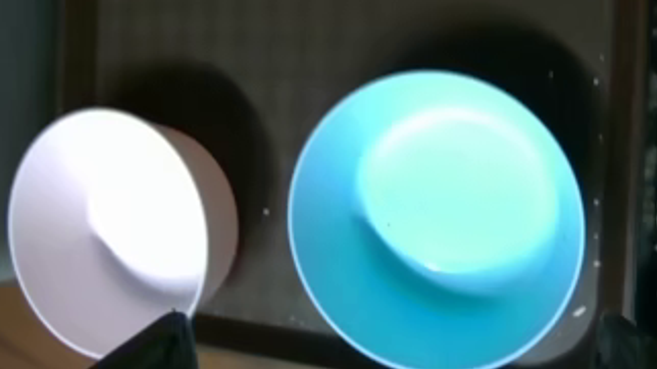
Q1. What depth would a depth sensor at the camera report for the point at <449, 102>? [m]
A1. 0.283

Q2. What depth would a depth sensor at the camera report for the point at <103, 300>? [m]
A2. 0.367

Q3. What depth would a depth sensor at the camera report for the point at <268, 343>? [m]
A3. 0.348

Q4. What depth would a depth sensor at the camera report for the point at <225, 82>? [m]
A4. 0.344

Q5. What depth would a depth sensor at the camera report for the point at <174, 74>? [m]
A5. 0.356

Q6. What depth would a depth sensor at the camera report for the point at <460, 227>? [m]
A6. 0.296

